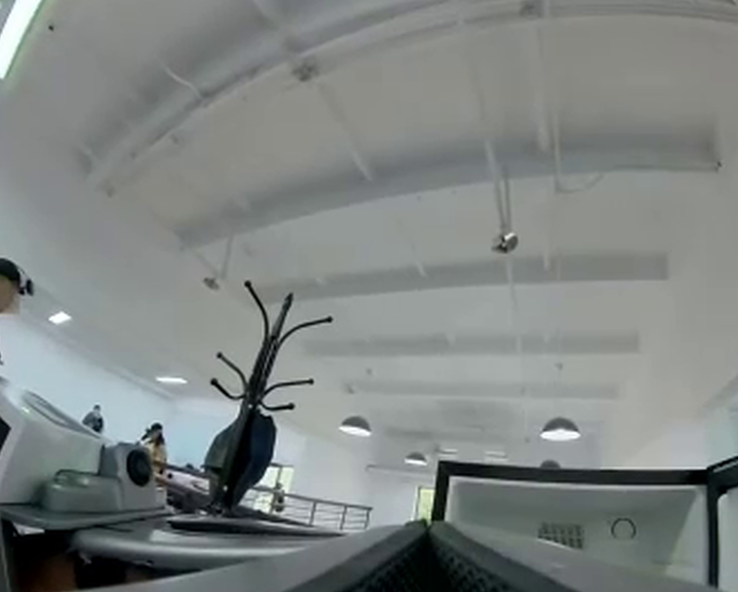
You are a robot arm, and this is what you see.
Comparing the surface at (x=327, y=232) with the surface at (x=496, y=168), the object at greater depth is the surface at (x=327, y=232).
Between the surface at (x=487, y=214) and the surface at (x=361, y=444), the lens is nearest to the surface at (x=487, y=214).
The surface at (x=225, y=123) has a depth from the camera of 11.0 feet.
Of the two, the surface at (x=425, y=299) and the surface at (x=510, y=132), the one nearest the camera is the surface at (x=510, y=132).
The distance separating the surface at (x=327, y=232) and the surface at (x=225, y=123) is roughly 5.5 feet.
